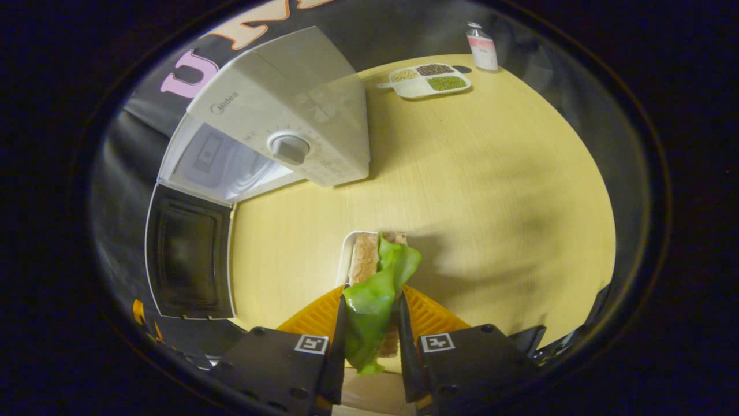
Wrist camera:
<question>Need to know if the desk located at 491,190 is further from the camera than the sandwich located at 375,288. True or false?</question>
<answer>true</answer>
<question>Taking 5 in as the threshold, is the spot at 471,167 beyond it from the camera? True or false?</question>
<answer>true</answer>
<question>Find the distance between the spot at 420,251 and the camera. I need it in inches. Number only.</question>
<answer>8.4</answer>
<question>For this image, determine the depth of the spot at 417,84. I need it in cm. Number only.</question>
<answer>28.1</answer>
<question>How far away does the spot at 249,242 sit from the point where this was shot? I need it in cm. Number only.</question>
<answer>35.3</answer>
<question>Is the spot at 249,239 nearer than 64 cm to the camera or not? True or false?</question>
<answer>true</answer>
